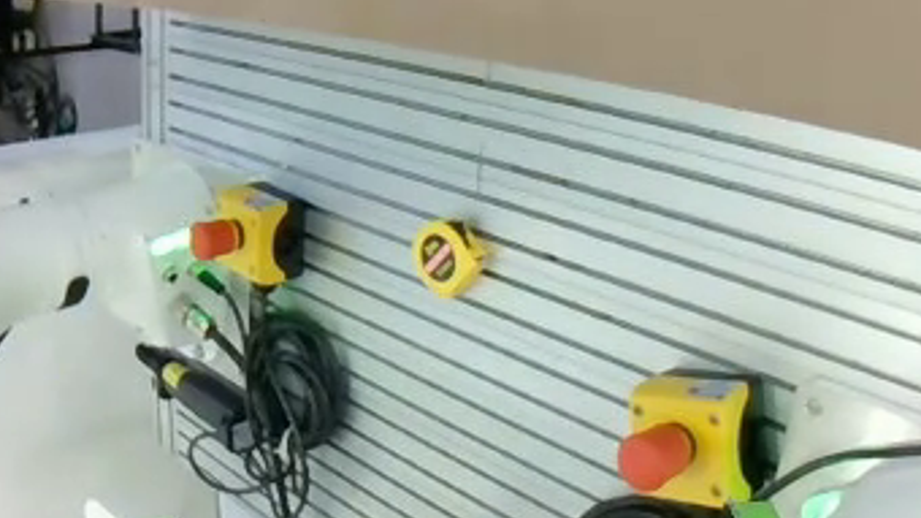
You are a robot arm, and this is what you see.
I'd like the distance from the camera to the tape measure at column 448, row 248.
Close to 785 millimeters.
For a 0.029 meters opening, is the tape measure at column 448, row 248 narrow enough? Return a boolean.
False
